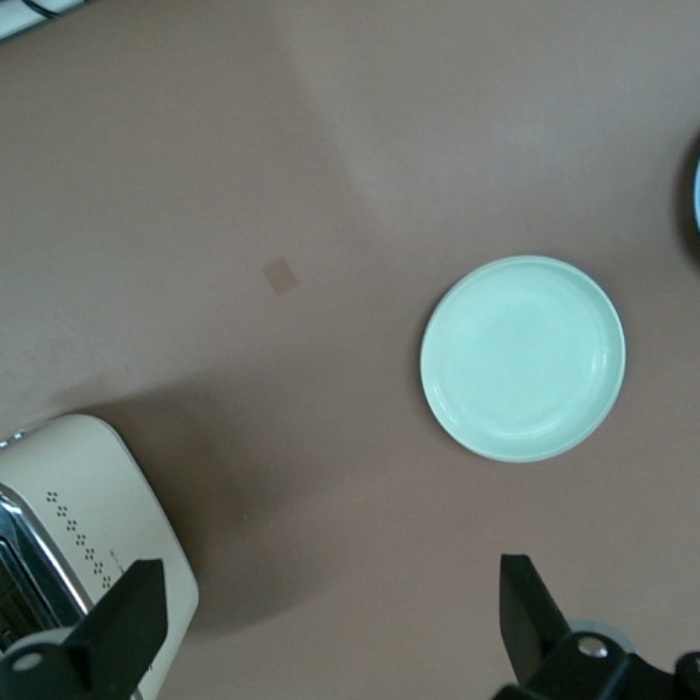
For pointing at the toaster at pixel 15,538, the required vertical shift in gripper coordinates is down.
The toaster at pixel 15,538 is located 335mm from the end effector's fingertips.
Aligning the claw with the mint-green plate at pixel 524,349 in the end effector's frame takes 159mm right and 34mm up.
